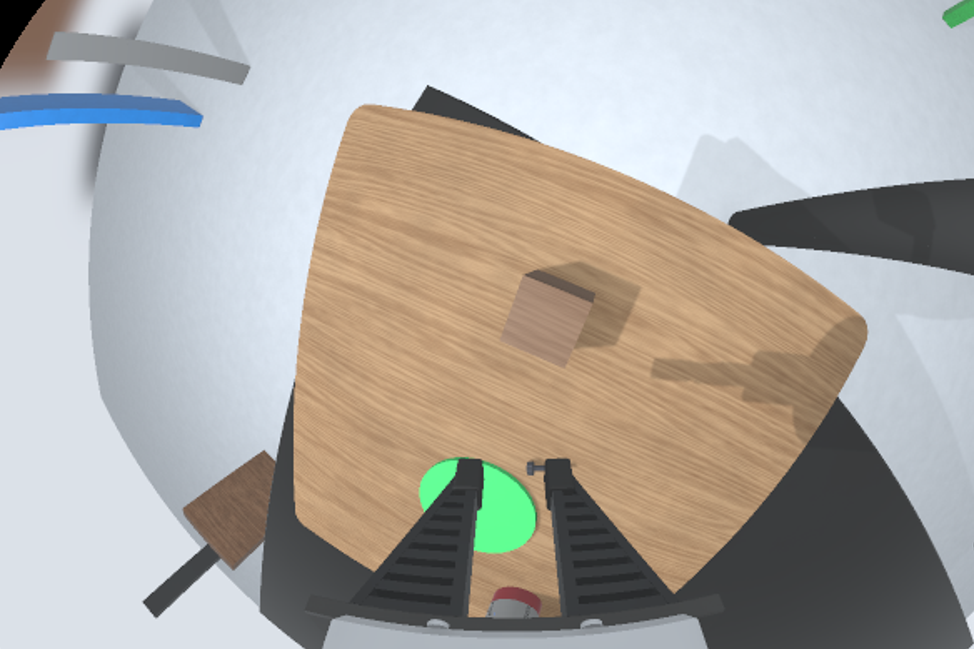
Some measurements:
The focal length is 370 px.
Question: If I'm the end effector, what's the offset to the coaster at column 501, row 506 from my fingertips? [centimeters] Answer in a sentence.
Answer: The TCP reaches the coaster at column 501, row 506 after a tool-frame translation of 1.0 centimeters left, 11.6 centimeters down and 8.9 centimeters forward.

Question: The cube at column 547, row 317: still ahead of the fingertips after they advance 15 centimeters in the direction they face? Answer yes or no.
Answer: no

Question: In the tool frame, what's the up/down move from the current aim to the cube at column 547, row 317? [centimeters] Answer in a sentence.
Answer: Viewed through the wrist-mounted camera, the cube at column 547, row 317 is displaced vertically from the gripper's boresight by 3.6 centimeters up.

Question: Point column 432, row 254 — how much sideways and how much up or down to line up? [centimeters] Answer in a sentence.
Answer: Pointing the fingers straight at point column 432, row 254 calls for a shift of 4.9 centimeters left and 6.0 centimeters up.

Question: Fingers closer to point column 846, row 446 or point column 464, row 174? Answer in a sentence.
Answer: Comparing point column 464, row 174 with point column 846, row 446, the fingertips are nearer to point column 464, row 174.

Question: how much further forward from the fingertips to point column 432, row 254
[centimeters] Answer in a sentence.
Answer: Only counting the approach direction, point column 432, row 254 is forward of the fingertip plane by 12.2 centimeters.

